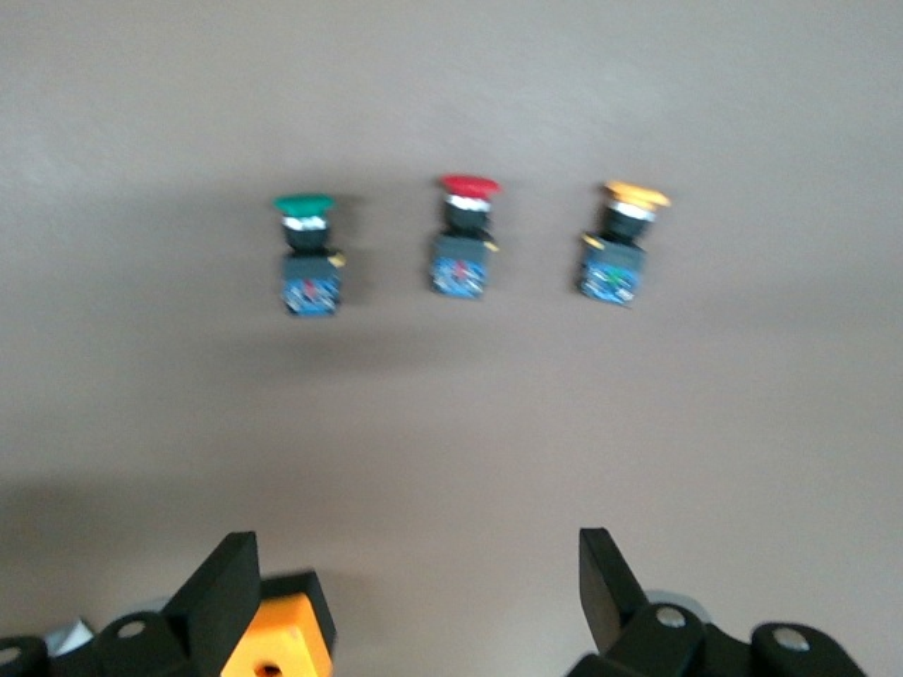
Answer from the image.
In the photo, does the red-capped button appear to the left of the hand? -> no
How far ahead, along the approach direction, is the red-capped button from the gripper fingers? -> 19.7cm
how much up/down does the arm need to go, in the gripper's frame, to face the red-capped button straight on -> up 13.7cm
